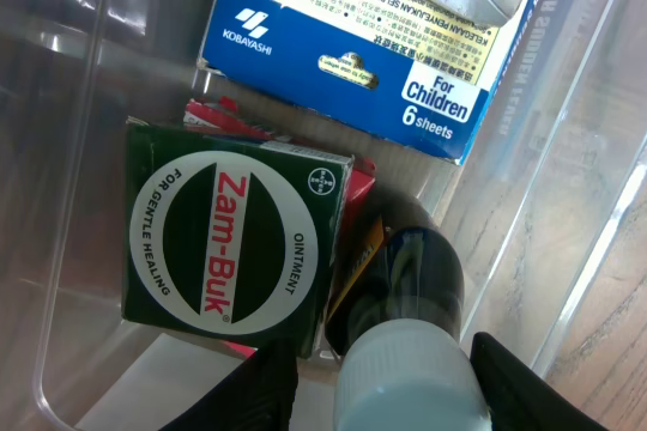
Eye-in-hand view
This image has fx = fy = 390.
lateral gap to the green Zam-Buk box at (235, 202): left by 4cm
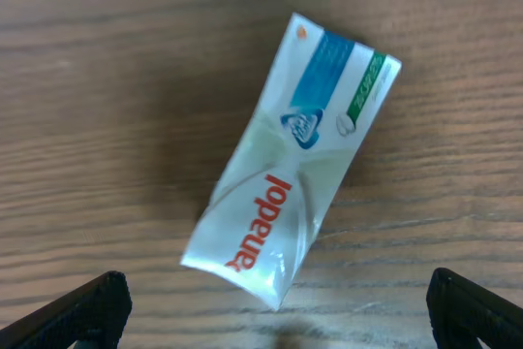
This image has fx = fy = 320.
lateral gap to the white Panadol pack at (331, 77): right by 3cm
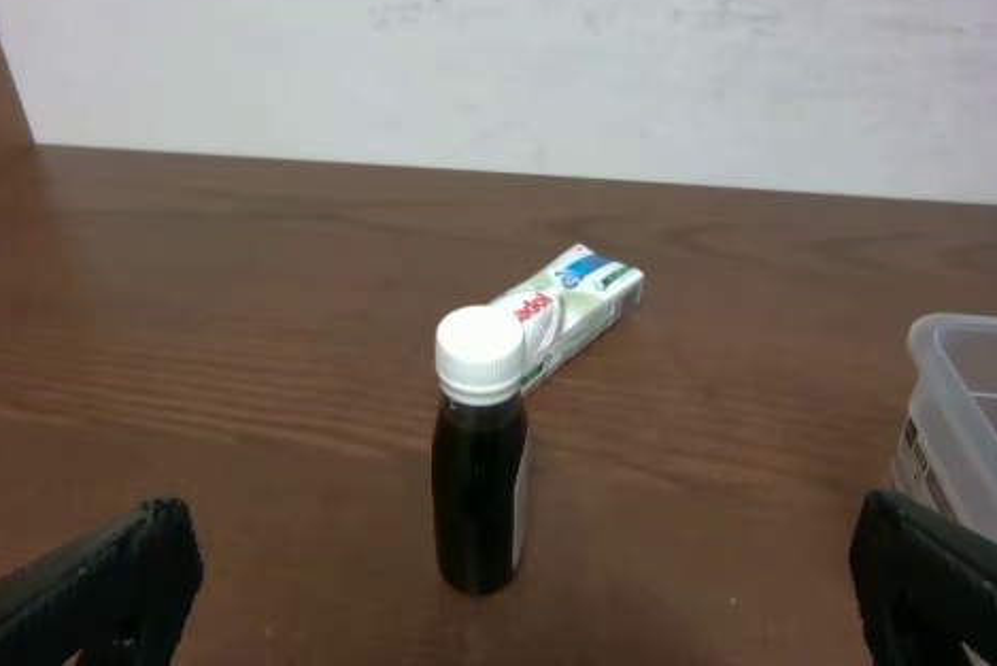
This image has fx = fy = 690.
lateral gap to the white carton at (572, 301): right by 4cm
